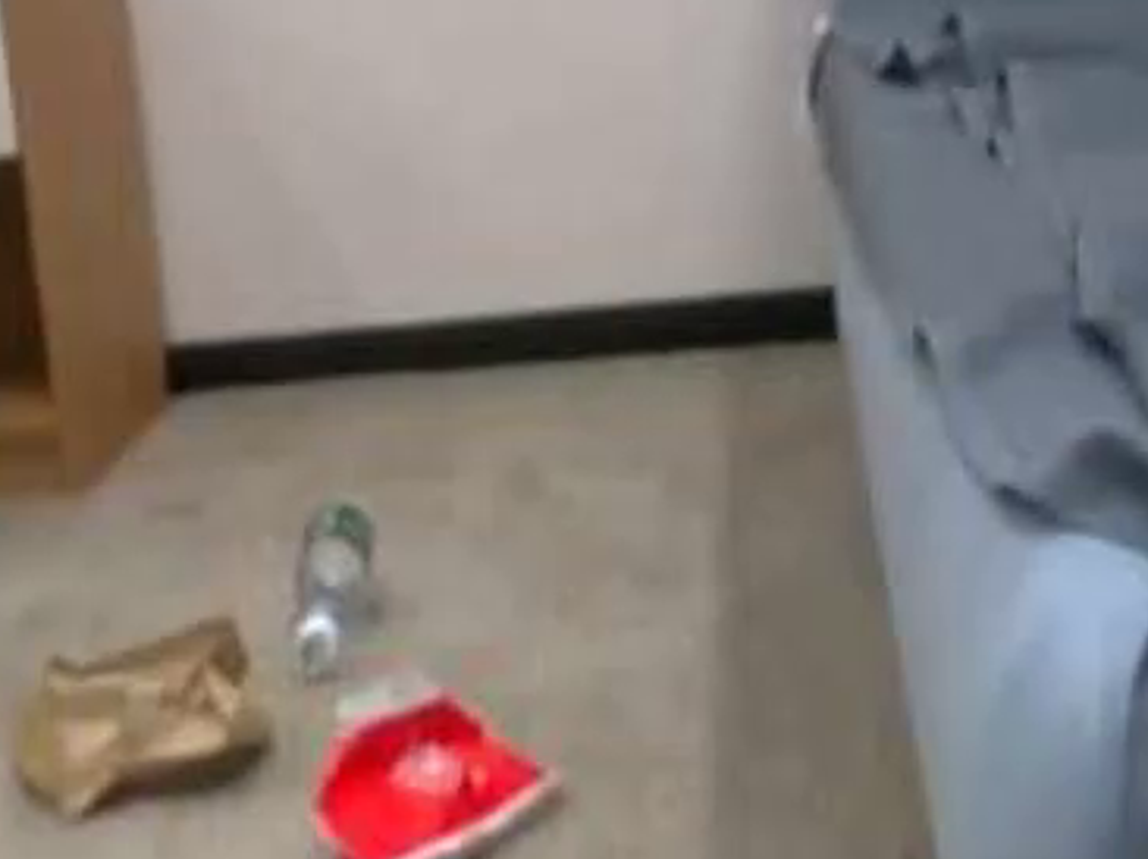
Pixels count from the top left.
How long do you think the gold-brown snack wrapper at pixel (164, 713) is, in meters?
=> 0.169
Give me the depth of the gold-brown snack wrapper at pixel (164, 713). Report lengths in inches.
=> 41.5
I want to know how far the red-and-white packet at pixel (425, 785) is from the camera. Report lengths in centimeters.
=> 94.5
